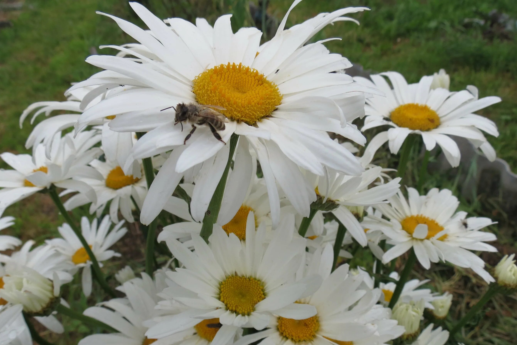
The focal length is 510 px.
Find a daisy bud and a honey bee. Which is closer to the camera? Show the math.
Daisy bud: pixel (30, 291), depth ~ 20.5 cm
Honey bee: pixel (200, 117), depth ~ 15.6 cm
Comparison: 15.6 < 20.5
Answer: honey bee
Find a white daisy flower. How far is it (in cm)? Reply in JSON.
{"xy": [239, 281], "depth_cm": 18.1}
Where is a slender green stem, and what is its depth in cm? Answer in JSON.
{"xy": [83, 242], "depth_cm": 25.3}
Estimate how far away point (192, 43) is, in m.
0.188
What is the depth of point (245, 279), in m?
0.181
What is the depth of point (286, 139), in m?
0.157
